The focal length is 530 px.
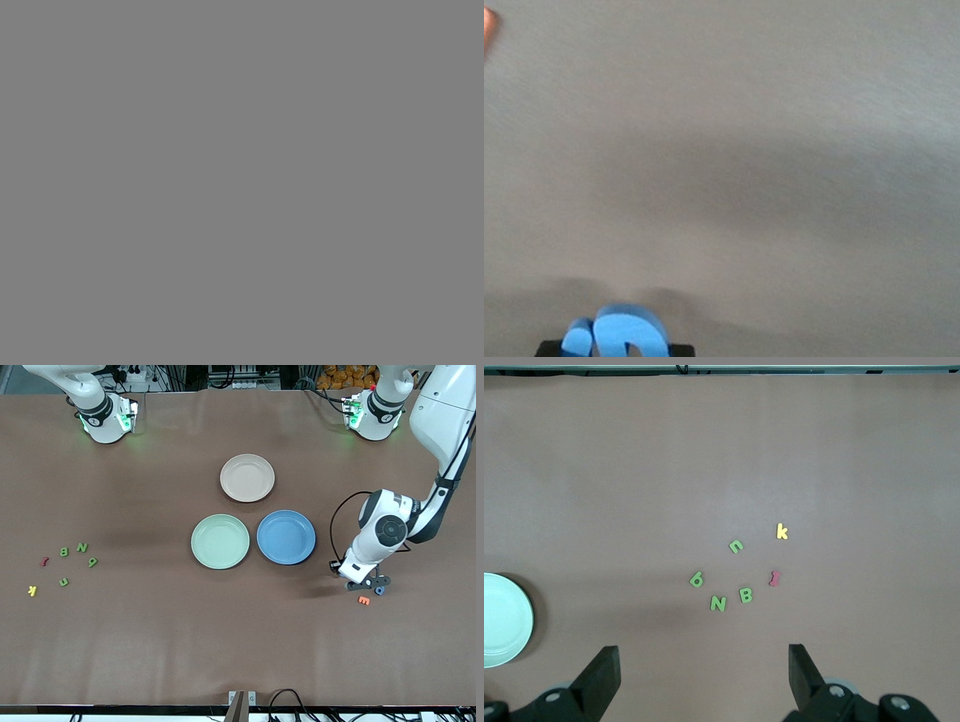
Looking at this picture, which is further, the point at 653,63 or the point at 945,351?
the point at 945,351

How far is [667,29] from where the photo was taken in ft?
0.556

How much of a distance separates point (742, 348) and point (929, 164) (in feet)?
0.295

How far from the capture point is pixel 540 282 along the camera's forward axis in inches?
6.85

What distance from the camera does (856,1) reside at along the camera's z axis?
177 mm

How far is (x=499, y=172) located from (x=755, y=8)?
10.0 centimetres

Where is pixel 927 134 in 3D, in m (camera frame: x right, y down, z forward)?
(0.068, -0.015, 0.186)

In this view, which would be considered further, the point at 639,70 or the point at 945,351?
the point at 945,351

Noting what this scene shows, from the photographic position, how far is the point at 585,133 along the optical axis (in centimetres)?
17.0

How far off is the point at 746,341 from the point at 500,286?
89 millimetres

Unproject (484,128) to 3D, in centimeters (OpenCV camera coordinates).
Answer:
(-7.8, -1.6, 16.5)

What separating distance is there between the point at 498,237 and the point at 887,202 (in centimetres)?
13.4

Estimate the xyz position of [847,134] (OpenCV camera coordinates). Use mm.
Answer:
(41, -15, 182)

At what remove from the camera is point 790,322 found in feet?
0.617

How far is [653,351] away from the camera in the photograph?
0.144m

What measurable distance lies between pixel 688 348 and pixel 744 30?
101 mm

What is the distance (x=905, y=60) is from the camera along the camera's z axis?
0.596 feet

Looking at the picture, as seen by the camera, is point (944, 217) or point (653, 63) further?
point (944, 217)

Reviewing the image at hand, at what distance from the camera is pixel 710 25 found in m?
0.171

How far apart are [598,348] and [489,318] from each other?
1.95 inches

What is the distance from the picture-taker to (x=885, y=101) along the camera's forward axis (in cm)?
18.3
